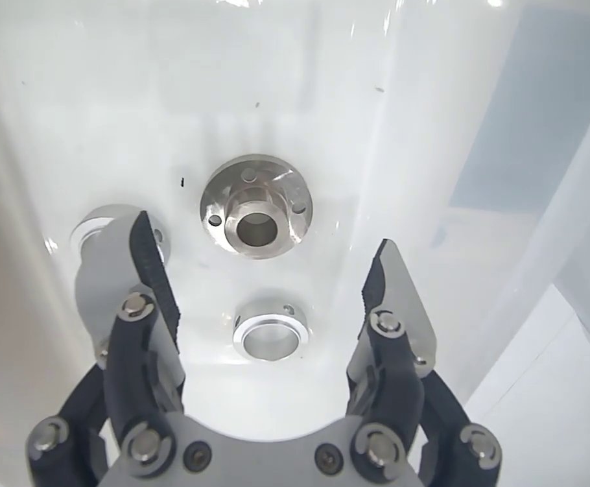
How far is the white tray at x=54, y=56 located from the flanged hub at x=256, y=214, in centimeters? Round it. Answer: 11
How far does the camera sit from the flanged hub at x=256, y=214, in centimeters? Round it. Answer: 14
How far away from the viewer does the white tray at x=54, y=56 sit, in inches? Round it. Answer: 4
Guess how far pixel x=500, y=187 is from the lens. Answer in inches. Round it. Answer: 7
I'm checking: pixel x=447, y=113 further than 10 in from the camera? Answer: No.
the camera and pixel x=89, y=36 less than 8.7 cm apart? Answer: No.
